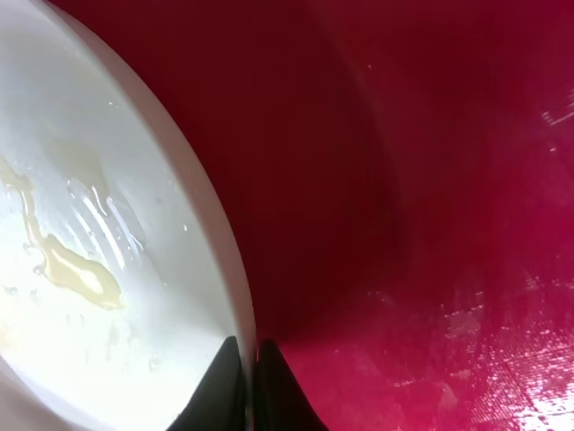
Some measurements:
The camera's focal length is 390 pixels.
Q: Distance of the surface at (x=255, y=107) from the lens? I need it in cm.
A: 8.5cm, roughly.
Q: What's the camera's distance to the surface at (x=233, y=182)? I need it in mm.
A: Depth: 93mm.
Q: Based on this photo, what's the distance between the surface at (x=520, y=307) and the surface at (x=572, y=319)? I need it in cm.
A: It comes to 0.8cm.
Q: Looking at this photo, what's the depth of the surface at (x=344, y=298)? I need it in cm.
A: Approximately 9.2cm.
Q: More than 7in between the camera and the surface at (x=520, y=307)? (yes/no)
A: No
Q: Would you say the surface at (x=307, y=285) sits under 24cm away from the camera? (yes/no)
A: Yes
